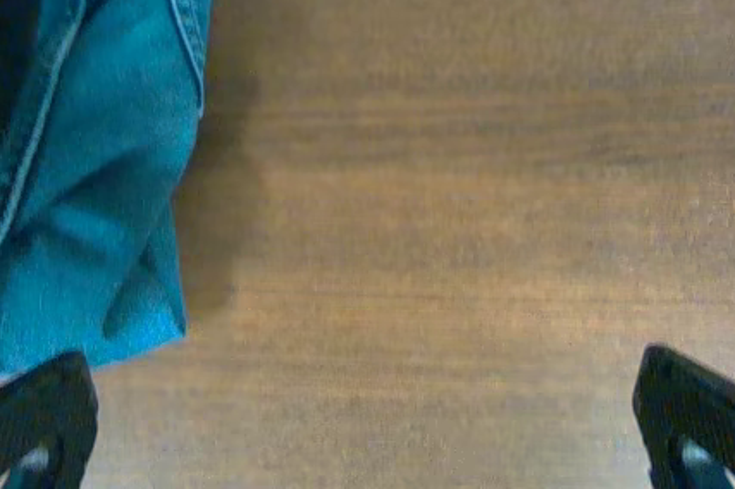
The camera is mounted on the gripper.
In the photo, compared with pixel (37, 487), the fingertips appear higher.
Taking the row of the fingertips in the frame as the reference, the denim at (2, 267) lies above it.
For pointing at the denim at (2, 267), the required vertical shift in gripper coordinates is down.
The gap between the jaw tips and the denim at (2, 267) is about 15.7 cm.
